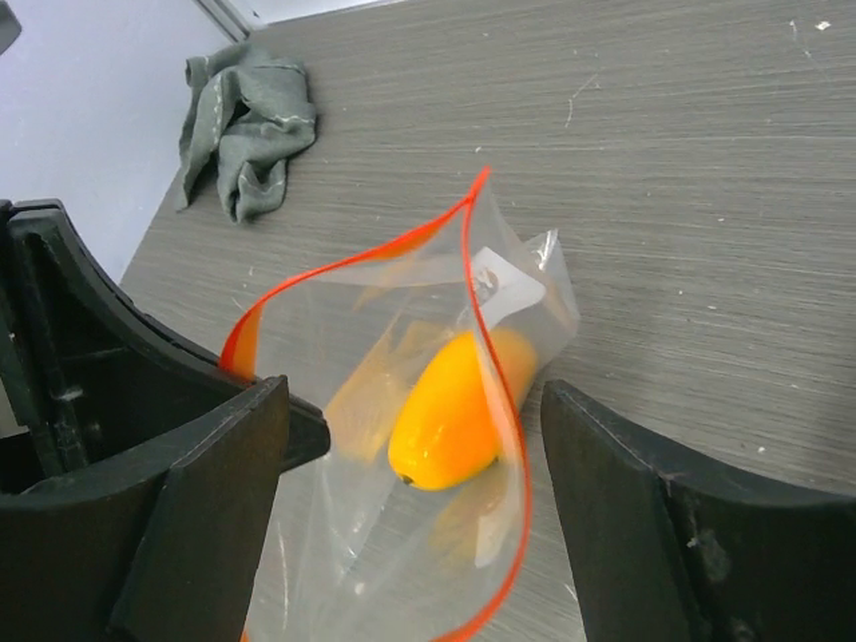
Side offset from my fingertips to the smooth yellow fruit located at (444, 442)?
Right by 1.6 cm
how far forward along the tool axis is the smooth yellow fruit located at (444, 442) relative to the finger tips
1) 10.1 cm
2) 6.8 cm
2) 6.8 cm
